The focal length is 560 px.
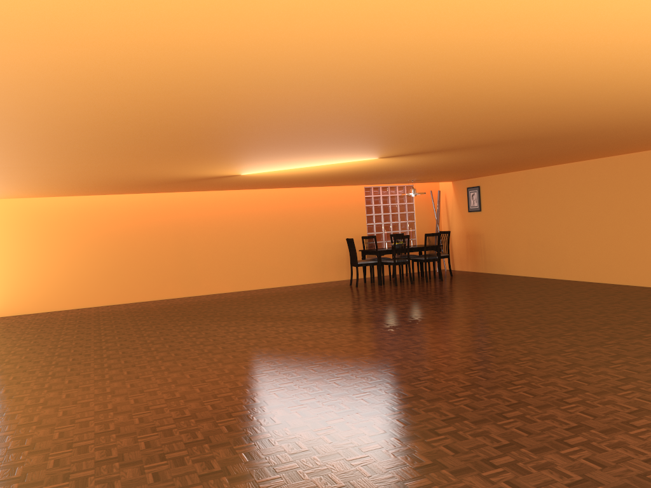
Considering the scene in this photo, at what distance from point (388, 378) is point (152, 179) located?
406cm

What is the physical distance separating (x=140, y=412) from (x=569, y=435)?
2.40 metres

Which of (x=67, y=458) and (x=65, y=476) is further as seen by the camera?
(x=67, y=458)

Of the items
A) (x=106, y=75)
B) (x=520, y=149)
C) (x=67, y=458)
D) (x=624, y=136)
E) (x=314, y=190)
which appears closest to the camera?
(x=106, y=75)

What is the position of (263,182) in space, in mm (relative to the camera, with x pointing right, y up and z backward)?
(-890, 881, -8099)

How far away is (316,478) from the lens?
2.37 metres

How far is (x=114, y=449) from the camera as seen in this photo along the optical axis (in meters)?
2.84

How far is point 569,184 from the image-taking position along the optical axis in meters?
8.19

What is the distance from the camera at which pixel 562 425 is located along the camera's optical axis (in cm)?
278

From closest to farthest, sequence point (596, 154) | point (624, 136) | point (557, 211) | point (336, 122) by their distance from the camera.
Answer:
point (336, 122) < point (624, 136) < point (596, 154) < point (557, 211)

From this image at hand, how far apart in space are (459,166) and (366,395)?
4825 mm

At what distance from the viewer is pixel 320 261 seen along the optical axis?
33.7 ft

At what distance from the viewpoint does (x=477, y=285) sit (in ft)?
27.6

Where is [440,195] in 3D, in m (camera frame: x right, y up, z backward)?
(2.30, 0.97, -11.23)

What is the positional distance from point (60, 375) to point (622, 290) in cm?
632

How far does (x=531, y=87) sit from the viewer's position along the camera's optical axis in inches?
117

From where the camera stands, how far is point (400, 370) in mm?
3968

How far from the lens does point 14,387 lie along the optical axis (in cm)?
421

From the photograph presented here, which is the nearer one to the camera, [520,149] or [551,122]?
[551,122]

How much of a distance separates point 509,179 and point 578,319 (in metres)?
4.44

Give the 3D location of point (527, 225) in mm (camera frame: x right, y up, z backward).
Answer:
(3249, 301, -9047)

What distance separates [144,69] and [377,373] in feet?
8.49

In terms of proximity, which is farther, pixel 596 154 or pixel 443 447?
pixel 596 154
